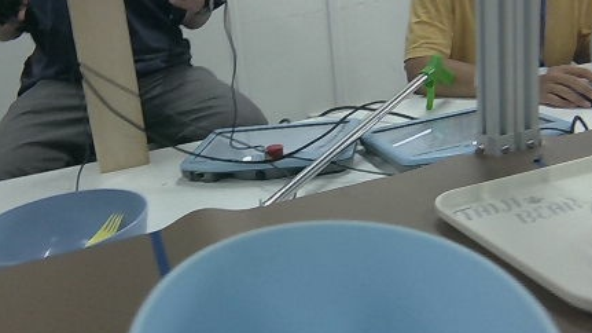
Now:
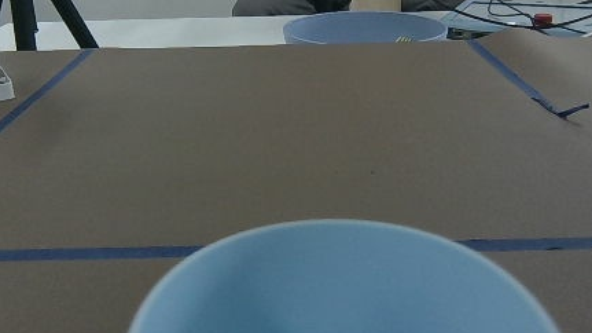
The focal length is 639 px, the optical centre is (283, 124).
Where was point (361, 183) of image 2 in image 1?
out of view
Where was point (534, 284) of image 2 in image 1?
out of view
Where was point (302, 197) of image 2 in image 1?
out of view
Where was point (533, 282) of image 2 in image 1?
out of view
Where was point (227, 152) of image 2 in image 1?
out of view
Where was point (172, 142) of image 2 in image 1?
out of view
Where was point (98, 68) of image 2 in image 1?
out of view
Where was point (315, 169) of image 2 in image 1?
out of view
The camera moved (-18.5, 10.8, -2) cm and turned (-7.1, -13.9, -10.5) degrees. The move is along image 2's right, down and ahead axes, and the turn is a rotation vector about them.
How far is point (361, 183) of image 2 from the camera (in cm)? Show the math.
Same point in image 1: out of view, so can't triangulate
Depth ≈ 36.6 cm
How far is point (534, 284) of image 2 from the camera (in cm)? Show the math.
Same point in image 1: out of view, so can't triangulate
Depth ≈ 27.2 cm
